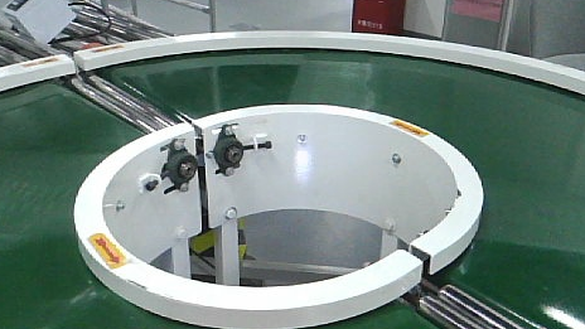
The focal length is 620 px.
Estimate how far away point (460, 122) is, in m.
1.288
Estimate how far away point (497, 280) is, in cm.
83.7
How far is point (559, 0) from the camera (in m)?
2.170
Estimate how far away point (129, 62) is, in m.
1.610
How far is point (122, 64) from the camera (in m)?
1.601
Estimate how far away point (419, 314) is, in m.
0.783
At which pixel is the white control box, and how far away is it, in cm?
(40, 9), 191.3 cm
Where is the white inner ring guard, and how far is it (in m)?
(400, 178), 1.191 m
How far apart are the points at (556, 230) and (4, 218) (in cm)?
85.2
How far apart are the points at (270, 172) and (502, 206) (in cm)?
48.2
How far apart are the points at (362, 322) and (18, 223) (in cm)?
55.4
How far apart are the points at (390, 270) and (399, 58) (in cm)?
99.7
